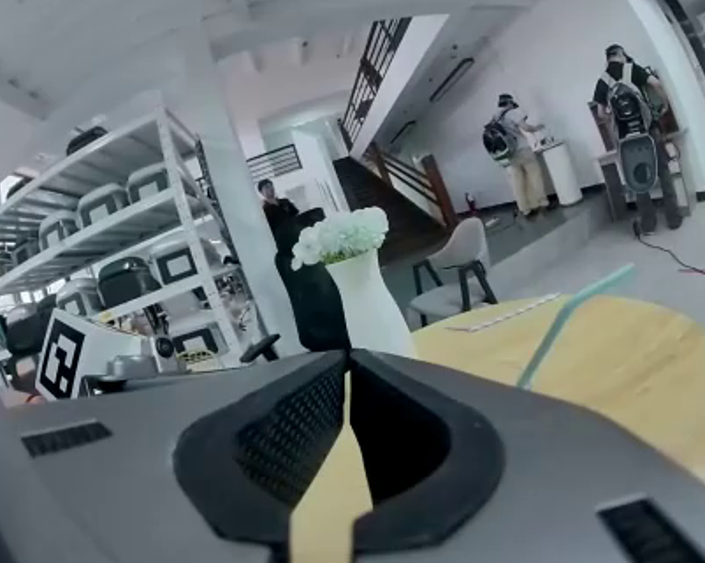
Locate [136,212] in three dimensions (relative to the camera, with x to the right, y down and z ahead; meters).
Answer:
(-1.037, -0.284, 1.030)

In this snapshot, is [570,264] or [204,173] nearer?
[204,173]

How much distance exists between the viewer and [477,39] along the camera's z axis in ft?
8.59

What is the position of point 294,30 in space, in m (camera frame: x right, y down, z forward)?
(-0.471, -1.956, 1.495)

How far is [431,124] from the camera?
4692mm

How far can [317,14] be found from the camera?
1.41 meters

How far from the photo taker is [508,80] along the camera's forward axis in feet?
8.83

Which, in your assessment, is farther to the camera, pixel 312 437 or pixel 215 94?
pixel 215 94

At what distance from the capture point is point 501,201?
4.02m

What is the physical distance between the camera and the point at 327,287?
1.35 metres

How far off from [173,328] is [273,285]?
61.9 centimetres

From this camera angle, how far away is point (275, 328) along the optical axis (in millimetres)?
1660

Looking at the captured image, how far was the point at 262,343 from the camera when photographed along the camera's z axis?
4.073ft

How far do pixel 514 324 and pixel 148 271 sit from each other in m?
1.66

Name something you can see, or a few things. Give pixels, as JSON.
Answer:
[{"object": "straw", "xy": [572, 308]}]

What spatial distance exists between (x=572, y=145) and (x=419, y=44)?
2.28 meters

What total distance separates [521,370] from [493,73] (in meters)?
4.37

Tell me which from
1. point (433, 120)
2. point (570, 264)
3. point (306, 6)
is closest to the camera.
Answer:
point (306, 6)
